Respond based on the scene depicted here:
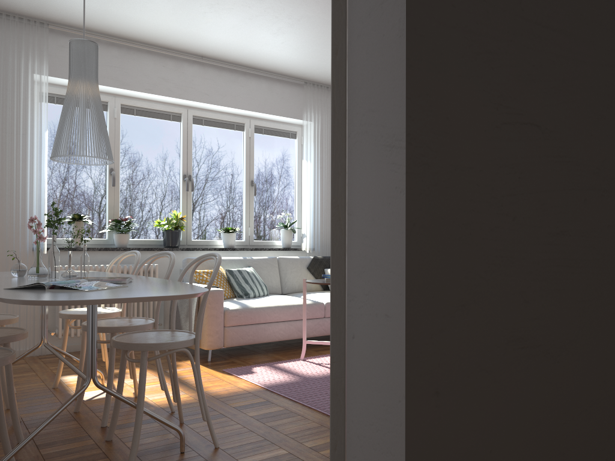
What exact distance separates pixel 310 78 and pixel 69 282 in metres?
4.54

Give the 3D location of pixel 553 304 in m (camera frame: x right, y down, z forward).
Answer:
(0.35, 0.09, 0.76)

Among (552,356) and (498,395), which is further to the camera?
(552,356)

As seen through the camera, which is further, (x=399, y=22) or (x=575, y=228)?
(x=575, y=228)

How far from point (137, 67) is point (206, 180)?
1.34 meters

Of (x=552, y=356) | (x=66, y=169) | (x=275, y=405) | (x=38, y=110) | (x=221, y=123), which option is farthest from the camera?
(x=221, y=123)

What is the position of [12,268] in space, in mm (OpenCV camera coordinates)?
(-1656, 162, 2988)

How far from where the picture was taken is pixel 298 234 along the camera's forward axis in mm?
6507

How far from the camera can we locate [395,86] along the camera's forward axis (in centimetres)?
60

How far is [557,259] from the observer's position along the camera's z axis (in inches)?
30.2

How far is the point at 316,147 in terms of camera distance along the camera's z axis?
6.29 m

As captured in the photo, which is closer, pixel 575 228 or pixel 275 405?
pixel 575 228

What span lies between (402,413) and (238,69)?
558 cm

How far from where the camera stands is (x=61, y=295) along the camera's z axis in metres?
1.93

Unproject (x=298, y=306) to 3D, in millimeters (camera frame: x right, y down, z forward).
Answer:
(-85, 607, 4852)

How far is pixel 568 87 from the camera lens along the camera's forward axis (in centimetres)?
79

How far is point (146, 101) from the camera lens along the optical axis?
5.43 m

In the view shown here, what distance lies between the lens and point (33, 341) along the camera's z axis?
4.55m

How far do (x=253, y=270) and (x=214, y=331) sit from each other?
106 centimetres

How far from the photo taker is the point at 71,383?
368 cm

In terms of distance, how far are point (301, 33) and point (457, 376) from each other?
15.5 feet

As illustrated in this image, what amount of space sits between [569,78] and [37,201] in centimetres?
464

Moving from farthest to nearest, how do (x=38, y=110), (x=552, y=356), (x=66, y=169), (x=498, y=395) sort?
(x=66, y=169)
(x=38, y=110)
(x=552, y=356)
(x=498, y=395)
